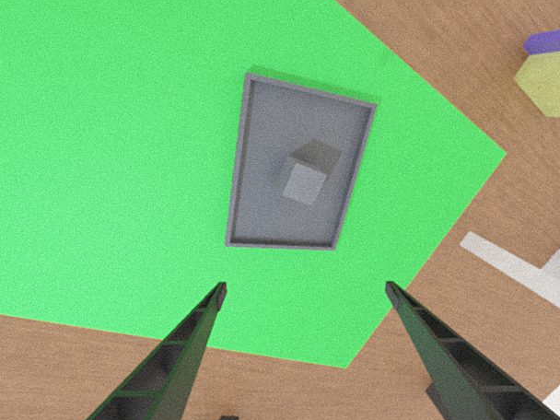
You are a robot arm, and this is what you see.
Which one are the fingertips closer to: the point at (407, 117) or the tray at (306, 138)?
Between the point at (407, 117) and the tray, the end effector is closest to the tray.
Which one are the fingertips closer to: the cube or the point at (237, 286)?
Between the cube and the point at (237, 286), the end effector is closest to the cube.
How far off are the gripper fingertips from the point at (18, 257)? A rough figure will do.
The gap from the gripper tips to the point at (18, 257) is around 439 mm.
